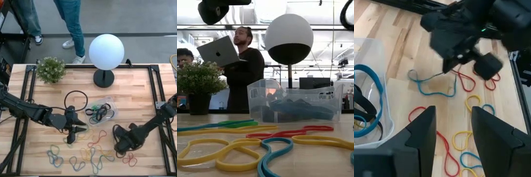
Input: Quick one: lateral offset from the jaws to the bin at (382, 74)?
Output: 13.3 cm to the left
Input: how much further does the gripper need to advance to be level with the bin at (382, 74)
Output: Around 25.5 cm
